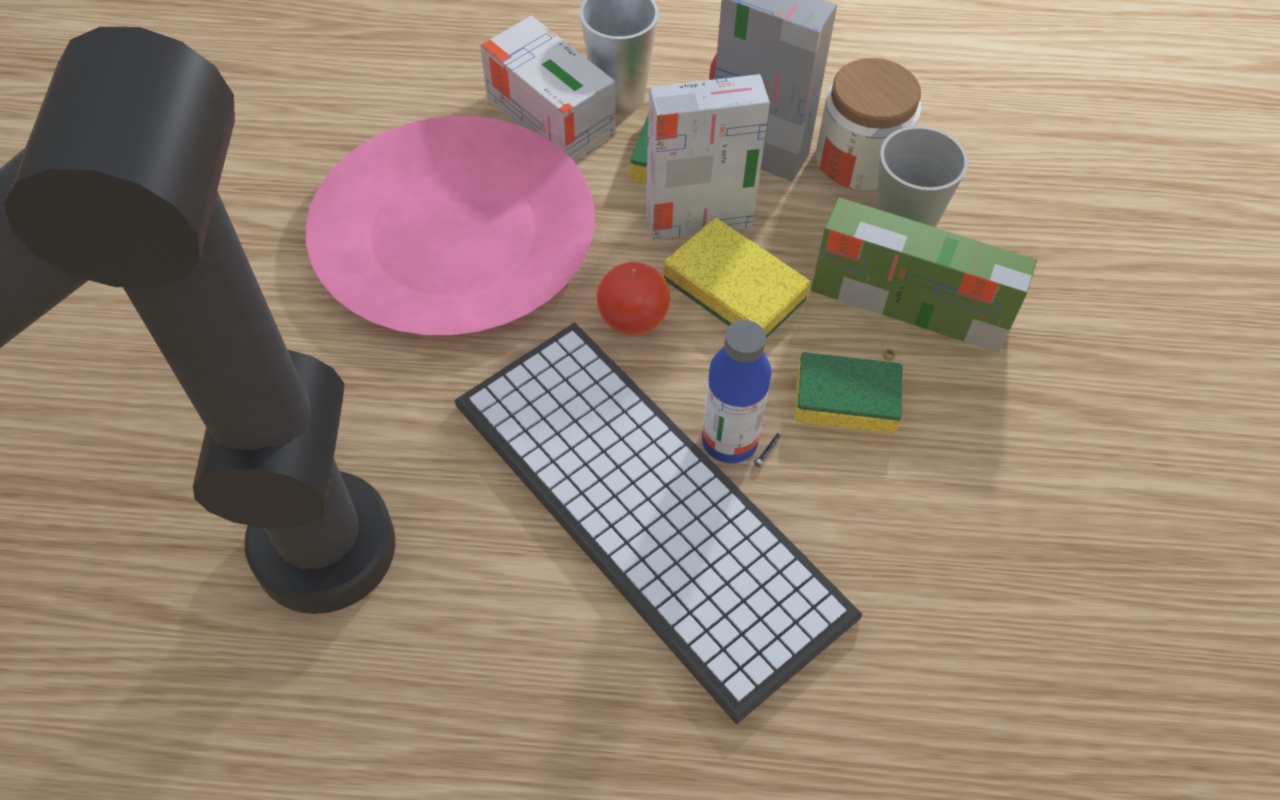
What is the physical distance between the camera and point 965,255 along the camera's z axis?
1001 millimetres

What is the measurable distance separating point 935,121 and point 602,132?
1.122ft

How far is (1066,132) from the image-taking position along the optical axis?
1.204m

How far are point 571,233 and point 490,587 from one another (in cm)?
35.4

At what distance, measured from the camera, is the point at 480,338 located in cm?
105.6

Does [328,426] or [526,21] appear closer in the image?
[328,426]

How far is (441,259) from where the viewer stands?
109.9 centimetres

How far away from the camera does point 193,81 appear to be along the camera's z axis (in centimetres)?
56.7

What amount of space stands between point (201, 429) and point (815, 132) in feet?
2.147

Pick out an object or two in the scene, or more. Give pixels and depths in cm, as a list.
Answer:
- cup [624, 51]: 112.9 cm
- box [549, 88]: 112.5 cm

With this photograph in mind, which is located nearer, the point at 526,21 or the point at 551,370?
the point at 551,370

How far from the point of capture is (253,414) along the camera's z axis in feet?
2.348

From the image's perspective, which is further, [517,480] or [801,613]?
[517,480]

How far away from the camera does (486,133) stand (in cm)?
116.9

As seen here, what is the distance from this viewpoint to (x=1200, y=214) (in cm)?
114.7

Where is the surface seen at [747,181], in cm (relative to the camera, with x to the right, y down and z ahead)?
(9.7, -19.8, 107.3)

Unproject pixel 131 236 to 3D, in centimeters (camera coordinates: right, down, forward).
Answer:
(-23.7, -7.6, 55.0)

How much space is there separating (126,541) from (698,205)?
56.7 centimetres
